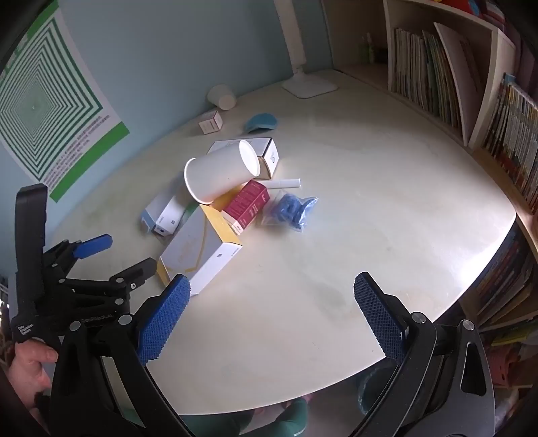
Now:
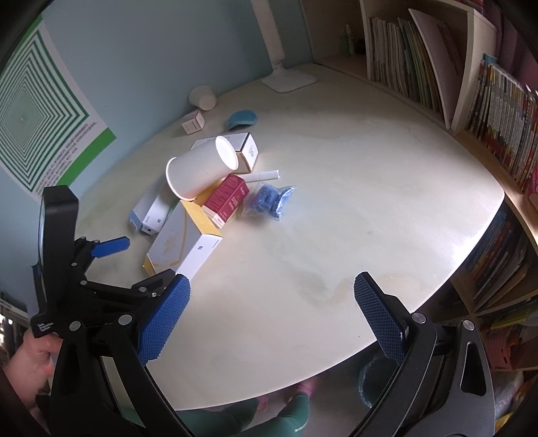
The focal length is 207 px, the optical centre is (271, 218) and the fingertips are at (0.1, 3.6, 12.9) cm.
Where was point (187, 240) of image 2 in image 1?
[206, 248]
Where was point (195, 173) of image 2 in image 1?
[215, 176]
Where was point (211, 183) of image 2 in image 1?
[231, 187]
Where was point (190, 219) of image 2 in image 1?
[210, 226]
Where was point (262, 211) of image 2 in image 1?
[284, 221]
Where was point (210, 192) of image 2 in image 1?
[229, 197]
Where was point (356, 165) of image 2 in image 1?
[376, 179]
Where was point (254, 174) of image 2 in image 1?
[275, 181]
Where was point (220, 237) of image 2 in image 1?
[240, 246]
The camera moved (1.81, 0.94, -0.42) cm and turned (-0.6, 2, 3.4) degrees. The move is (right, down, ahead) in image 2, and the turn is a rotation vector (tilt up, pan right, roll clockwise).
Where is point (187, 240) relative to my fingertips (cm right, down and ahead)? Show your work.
Same point in image 1: (206, 248)
Lens distortion: too large to triangulate
Depth ≈ 22.1 cm
Right of the camera ≈ -9.6 cm
Down from the camera ≈ 2.6 cm
Offset = (right, down, depth) - fingertips = (-9.6, 2.6, 22.1) - (0.1, 3.6, 12.9) = (-9.7, -1.0, 9.2) cm
Between the fingers? no
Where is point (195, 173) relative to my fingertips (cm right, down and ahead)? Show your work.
Same point in image 1: (215, 176)
Lens distortion: too large to triangulate
Depth ≈ 27.1 cm
Right of the camera ≈ -10.7 cm
Down from the camera ≈ -6.3 cm
Offset = (right, down, depth) - fingertips = (-10.7, -6.3, 27.1) - (0.1, 3.6, 12.9) = (-10.8, -9.9, 14.2) cm
Between the fingers? no
